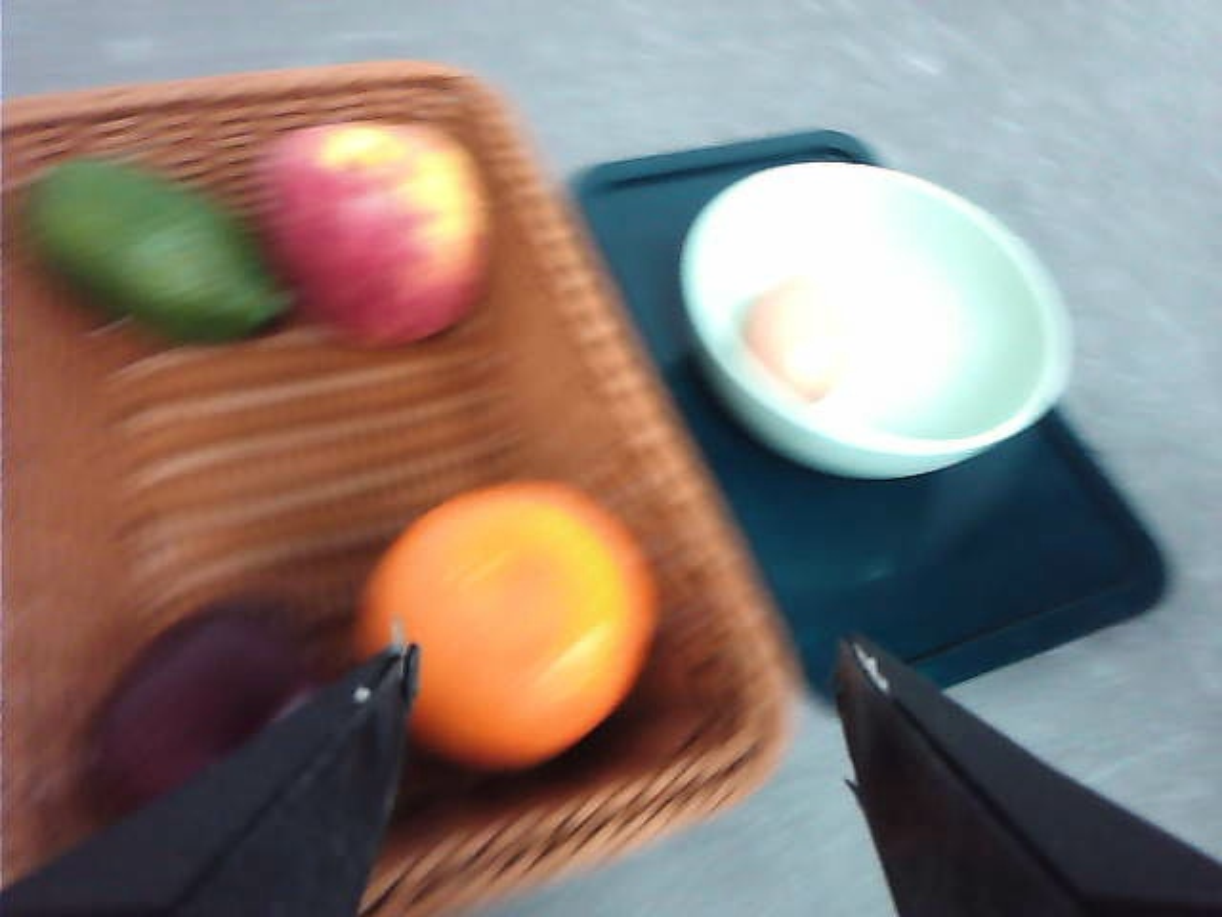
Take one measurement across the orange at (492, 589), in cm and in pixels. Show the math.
Physical span ≈ 7.4 cm
Edges: (441, 506), (583, 735)
Apparent span = √((583 - 441)² + (735 - 506)²) = 269 px
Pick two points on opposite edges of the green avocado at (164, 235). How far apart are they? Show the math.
Physical span ≈ 4.6 cm
Edges: (130, 314), (185, 188)
Apparent span = √((185 - 130)² + (314 - 188)²) = 137 px
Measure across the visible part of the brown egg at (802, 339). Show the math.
Physical span ≈ 4.7 cm
Edges: (759, 296), (839, 376)
Apparent span = √((839 - 759)² + (376 - 296)²) = 113 px
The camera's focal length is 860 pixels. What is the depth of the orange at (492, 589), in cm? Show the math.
Distance = focal length · physical span / apparent span = 860 · 7.4 / 269 = 23.7 cm
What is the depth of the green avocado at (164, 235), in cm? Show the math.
Distance = focal length · physical span / apparent span = 860 · 4.6 / 137 = 28.9 cm
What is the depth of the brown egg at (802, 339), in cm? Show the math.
Distance = focal length · physical span / apparent span = 860 · 4.7 / 113 = 35.8 cm
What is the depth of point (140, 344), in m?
0.318
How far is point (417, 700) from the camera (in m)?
0.225
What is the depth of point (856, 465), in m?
0.312
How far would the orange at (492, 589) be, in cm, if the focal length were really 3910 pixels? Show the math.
Distance = focal length · physical span / apparent span = 3910 · 7.4 / 269 = 107.6 cm
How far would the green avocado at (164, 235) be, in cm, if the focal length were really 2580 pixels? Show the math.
Distance = focal length · physical span / apparent span = 2580 · 4.6 / 137 = 86.6 cm
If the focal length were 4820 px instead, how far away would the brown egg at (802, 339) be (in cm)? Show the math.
Distance = focal length · physical span / apparent span = 4820 · 4.7 / 113 = 200.5 cm
